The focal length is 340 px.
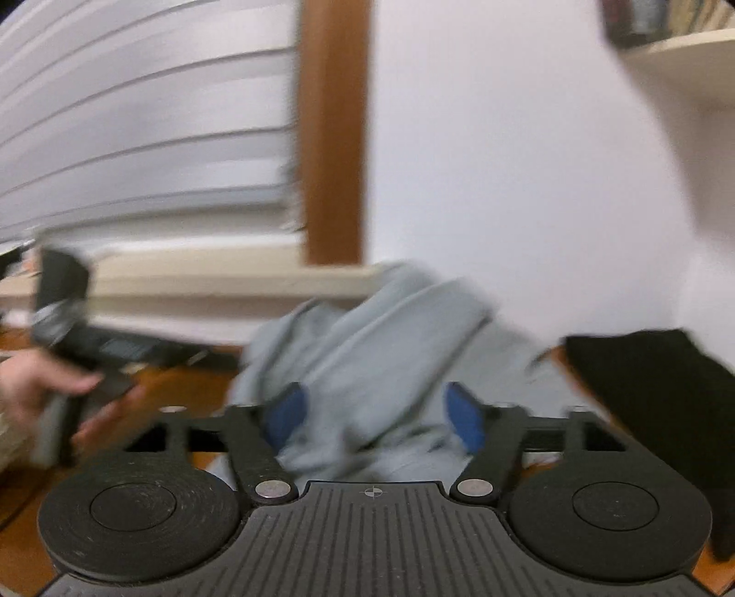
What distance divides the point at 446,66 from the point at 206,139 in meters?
0.318

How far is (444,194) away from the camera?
36.0cm

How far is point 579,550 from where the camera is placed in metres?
0.039

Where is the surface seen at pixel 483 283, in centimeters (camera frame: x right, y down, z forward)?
(13.5, -4.1, 40.9)

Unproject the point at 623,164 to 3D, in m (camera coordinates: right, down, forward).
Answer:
(0.341, -0.209, 0.342)

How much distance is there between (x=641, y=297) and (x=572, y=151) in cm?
27.2

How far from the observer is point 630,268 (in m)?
0.409

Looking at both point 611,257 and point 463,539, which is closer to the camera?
point 463,539

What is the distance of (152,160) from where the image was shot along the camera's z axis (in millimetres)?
382

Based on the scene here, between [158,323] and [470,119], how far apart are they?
48.7cm

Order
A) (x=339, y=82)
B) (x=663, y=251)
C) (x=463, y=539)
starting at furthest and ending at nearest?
(x=663, y=251)
(x=339, y=82)
(x=463, y=539)

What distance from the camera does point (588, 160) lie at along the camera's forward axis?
341 millimetres

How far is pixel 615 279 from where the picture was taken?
41.5 centimetres

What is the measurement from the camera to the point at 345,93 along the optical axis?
30.4 centimetres

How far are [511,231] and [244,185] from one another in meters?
0.349

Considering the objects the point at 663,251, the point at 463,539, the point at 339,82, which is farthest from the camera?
the point at 663,251

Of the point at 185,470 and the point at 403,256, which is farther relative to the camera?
the point at 403,256

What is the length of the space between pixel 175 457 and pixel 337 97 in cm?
35.8

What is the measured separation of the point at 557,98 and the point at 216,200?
0.469m

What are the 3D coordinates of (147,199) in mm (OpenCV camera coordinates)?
(-342, -177, 409)

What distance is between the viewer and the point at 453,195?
1.182 ft

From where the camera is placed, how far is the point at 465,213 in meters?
0.370

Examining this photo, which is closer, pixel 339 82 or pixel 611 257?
pixel 339 82
